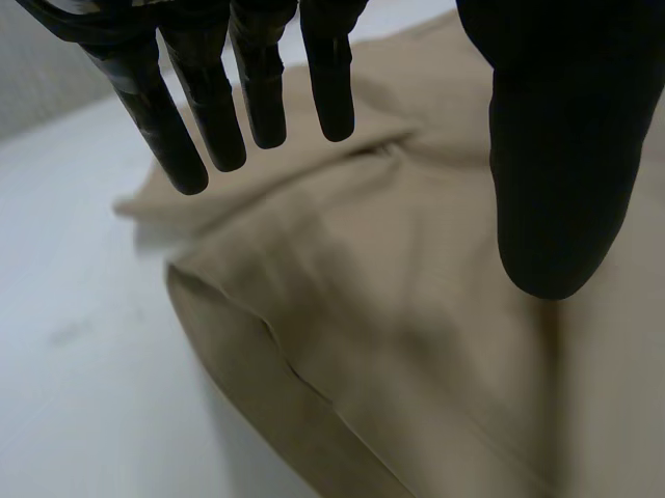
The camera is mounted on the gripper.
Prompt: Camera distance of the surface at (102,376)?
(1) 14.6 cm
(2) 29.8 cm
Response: (2)

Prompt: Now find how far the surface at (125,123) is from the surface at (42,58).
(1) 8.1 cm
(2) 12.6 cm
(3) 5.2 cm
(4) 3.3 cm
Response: (2)

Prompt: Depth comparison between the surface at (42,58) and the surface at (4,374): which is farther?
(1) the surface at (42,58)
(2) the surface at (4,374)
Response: (1)

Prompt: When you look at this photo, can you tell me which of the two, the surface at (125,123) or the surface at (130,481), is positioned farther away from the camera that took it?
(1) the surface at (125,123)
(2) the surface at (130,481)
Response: (1)

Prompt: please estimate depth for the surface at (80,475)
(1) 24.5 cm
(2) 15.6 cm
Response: (1)

